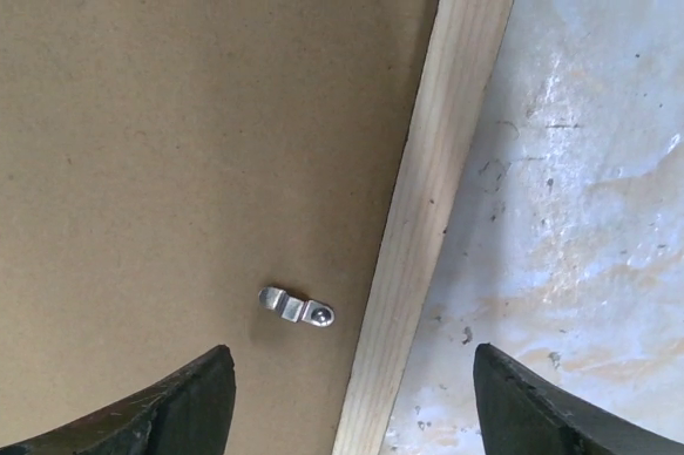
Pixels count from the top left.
Input: By how much should the gripper move forward to bring its tips level with the small metal clip at (310, 311)? Use a full sentence.
Output: The axial distance from the jaws to the small metal clip at (310, 311) is 1.9 cm.
Input: Is the small metal clip at (310, 311) left or right of the robot hand? Use a full sentence.
Output: For alignment with the small metal clip at (310, 311), the direction of travel is left.
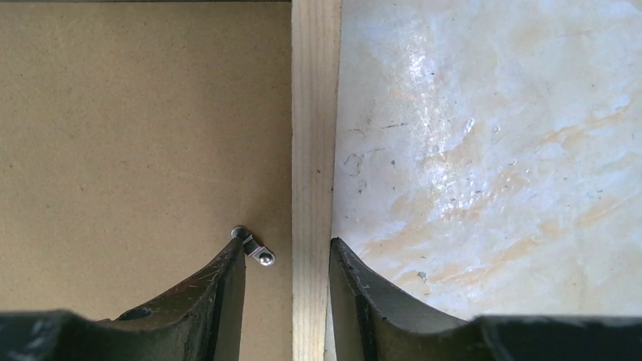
Input: Is the metal clip at (256, 251) left or right of the robot hand? Use a full sentence.
Output: For alignment with the metal clip at (256, 251), the direction of travel is left.
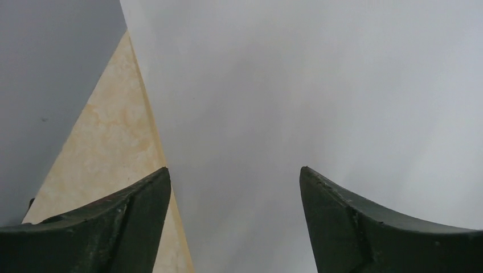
Input: Is the sheet at (331, 85) left or right of the robot hand? Use a full sentence.
Output: For alignment with the sheet at (331, 85), the direction of travel is right.
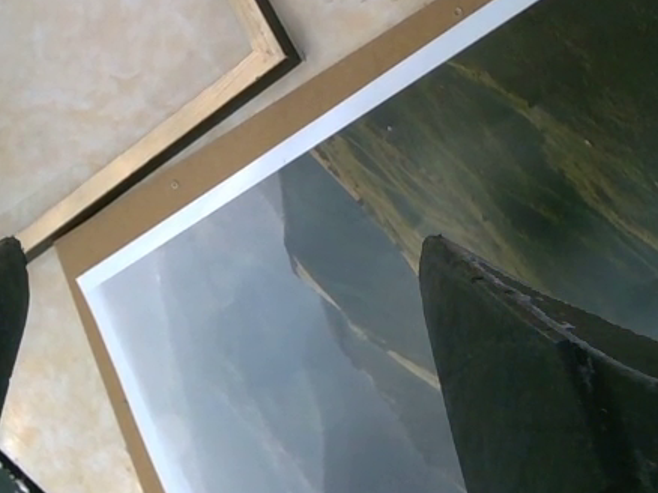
Input: Is the brown backing board at (185, 181) left or right of the robot hand? Use a full sentence.
Output: For alignment with the brown backing board at (185, 181), the direction of travel is left.
